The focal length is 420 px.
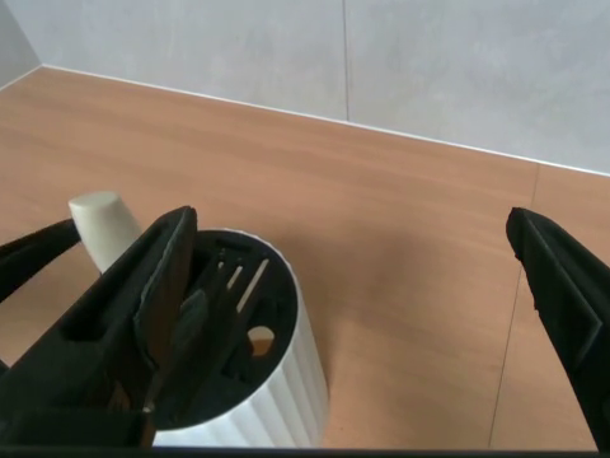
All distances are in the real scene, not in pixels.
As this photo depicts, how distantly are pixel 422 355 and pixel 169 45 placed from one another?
2.318 feet

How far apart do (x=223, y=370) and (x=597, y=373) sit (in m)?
0.21

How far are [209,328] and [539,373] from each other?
13.84 inches

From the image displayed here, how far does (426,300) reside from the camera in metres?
0.49

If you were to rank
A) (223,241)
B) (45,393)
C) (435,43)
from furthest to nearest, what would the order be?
1. (435,43)
2. (223,241)
3. (45,393)

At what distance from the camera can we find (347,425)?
0.41m

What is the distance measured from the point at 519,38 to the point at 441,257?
0.30m

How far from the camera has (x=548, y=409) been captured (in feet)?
1.31

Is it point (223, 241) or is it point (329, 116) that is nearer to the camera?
point (223, 241)

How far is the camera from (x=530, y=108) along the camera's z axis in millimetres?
580

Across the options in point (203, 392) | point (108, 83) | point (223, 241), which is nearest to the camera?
point (203, 392)

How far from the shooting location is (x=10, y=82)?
97.0 cm

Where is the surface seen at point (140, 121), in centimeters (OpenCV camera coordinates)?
(-32.5, -21.3, 83.7)

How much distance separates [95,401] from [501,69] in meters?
0.63

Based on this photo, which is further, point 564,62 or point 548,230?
point 564,62

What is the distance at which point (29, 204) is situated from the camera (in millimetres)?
705

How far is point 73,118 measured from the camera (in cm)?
87.6

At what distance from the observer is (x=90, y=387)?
0.223 ft

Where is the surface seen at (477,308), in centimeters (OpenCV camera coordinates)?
(20.1, 9.3, 48.0)

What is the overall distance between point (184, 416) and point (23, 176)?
2.331 ft

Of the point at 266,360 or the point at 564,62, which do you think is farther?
the point at 564,62

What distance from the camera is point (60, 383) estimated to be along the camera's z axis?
0.07m

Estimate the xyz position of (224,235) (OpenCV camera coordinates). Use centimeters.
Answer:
(-6.0, 0.5, 31.4)
